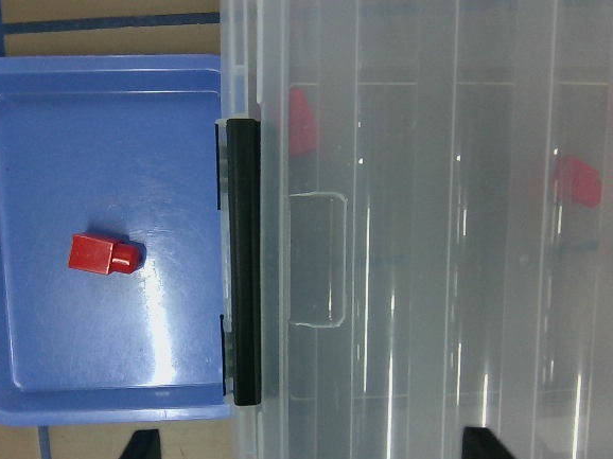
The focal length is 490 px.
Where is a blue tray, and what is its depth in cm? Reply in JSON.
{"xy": [69, 145], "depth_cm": 45.8}
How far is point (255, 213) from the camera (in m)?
0.304
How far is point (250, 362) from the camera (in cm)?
31.0
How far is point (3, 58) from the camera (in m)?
0.425
